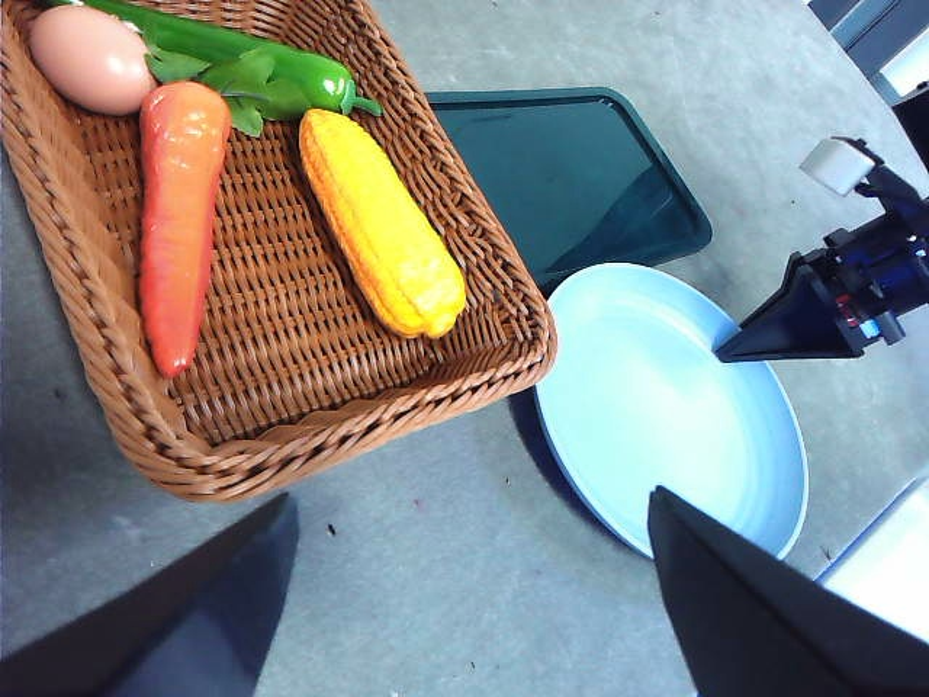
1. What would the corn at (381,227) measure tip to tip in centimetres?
13.7 cm
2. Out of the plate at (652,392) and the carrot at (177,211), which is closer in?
The carrot
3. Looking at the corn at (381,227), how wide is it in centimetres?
4.3 cm
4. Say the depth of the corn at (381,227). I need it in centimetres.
31.4 cm
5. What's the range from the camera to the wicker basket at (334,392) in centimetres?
31.0 cm
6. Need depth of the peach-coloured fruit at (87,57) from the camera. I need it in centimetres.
29.6 cm
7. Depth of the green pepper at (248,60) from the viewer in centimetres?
33.5 cm
